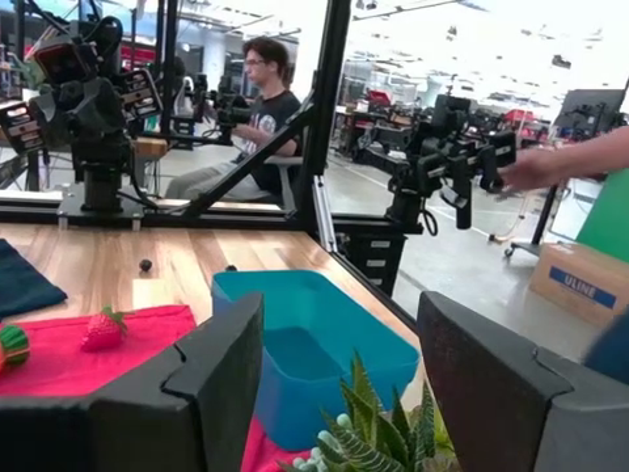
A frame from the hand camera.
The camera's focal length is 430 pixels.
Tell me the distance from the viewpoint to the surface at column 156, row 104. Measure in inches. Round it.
It's about 21 inches away.
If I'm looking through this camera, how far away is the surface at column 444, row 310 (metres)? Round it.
That's 0.09 metres.
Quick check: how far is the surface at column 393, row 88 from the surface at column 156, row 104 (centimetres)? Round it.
About 433 centimetres.
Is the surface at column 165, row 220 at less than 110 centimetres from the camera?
yes
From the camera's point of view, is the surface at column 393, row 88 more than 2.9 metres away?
yes
